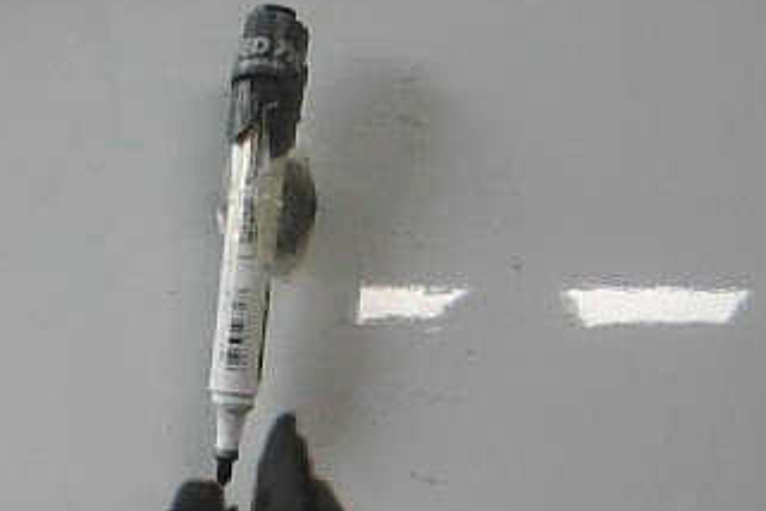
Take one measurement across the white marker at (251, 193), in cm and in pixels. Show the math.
Actual size ≈ 11.9 cm
Endpoints: (215, 431), (279, 9)
Size in pixels = √((279 - 215)² + (431 - 9)²) = 427 px
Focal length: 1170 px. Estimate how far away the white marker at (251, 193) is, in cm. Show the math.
Depth = focal length × actual size / size in pixels = 1170 × 11.9 / 427 = 32.6 cm
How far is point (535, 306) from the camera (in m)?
0.349
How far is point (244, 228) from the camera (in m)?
0.324
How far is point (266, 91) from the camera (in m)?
0.326
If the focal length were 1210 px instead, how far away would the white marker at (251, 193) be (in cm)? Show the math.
Depth = focal length × actual size / size in pixels = 1210 × 11.9 / 427 = 33.7 cm
